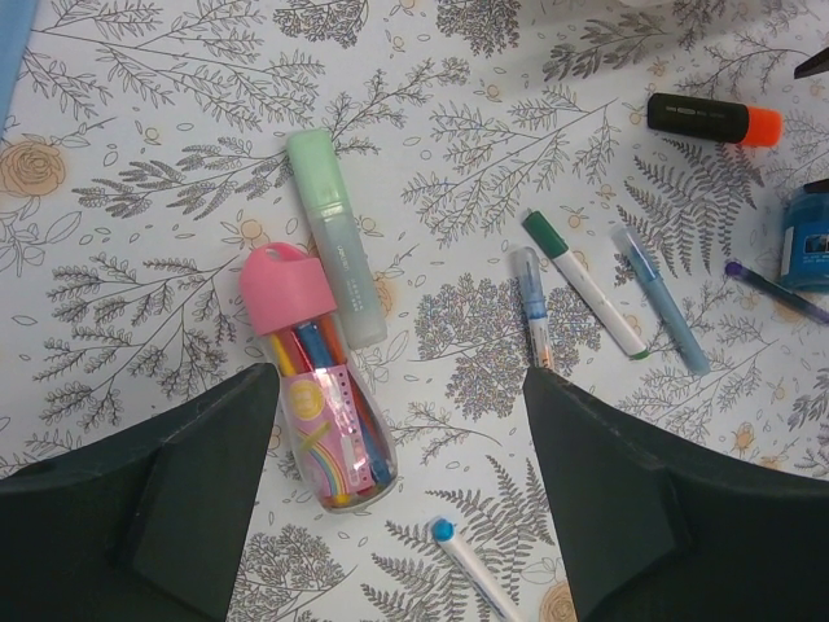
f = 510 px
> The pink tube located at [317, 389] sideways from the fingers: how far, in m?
Left 0.039 m.
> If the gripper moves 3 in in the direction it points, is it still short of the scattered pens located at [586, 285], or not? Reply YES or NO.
YES.
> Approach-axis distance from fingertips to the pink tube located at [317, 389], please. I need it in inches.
1.7 in.
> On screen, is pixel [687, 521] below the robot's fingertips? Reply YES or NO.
YES.
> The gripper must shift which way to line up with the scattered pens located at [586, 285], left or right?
Right.
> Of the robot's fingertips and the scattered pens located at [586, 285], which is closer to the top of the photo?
The scattered pens located at [586, 285].
